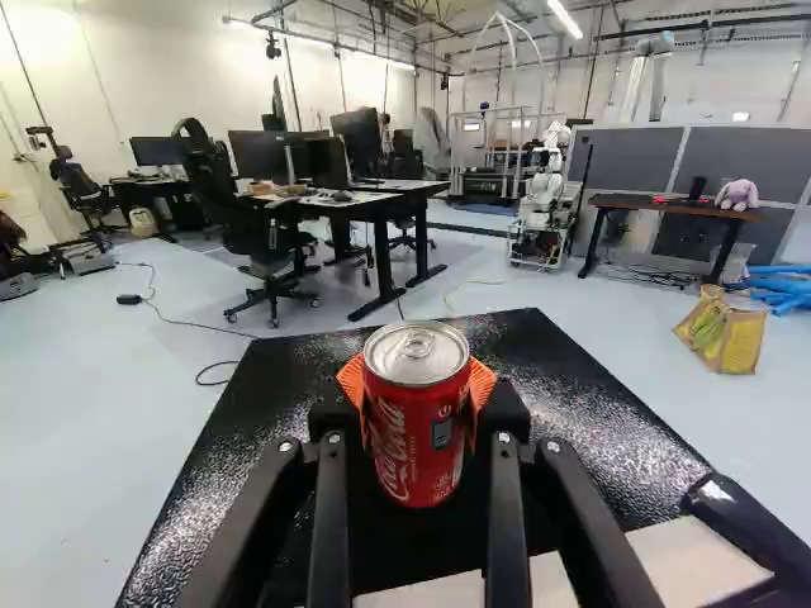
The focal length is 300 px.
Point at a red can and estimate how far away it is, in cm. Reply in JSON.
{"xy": [415, 361], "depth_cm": 15.5}
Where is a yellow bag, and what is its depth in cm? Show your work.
Position in the image: (725, 335)
Edge pixels: (707, 364), (736, 309)
Size in the image = sqrt((736 - 707)**2 + (364 - 309)**2) = 62 px
Physical size ~ 31.5 cm
Depth = focal length * physical size / size in the image = 300 * 31.5 / 62 = 152.4 cm
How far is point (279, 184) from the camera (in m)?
2.376
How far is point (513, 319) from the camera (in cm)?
49.2
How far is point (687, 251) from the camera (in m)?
2.612
